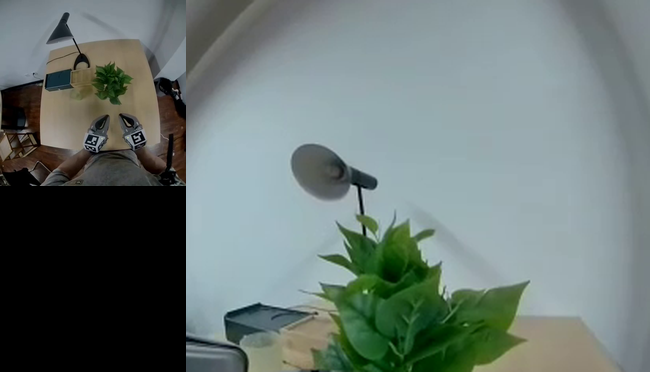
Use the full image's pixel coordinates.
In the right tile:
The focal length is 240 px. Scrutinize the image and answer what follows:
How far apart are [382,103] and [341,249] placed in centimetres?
58.5

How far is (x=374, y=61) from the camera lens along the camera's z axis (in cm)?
97.2

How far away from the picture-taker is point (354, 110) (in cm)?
96.7

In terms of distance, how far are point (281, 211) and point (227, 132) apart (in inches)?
29.89

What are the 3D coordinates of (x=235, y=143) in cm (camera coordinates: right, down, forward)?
(-104.6, -33.1, 119.0)

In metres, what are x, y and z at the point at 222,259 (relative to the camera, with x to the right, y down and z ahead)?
(-1.210, 0.409, 1.113)

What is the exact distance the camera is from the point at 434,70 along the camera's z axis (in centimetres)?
89.8

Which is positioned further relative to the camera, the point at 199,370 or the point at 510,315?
the point at 510,315

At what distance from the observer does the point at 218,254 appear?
1.138 metres

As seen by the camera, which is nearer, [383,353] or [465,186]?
[383,353]

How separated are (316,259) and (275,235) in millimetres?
289

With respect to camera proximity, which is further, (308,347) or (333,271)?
(333,271)

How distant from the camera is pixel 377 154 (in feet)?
2.992

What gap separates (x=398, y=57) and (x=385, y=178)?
47.0 cm

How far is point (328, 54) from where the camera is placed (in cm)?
104.6

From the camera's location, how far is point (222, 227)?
1147 millimetres

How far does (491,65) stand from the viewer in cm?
84.6
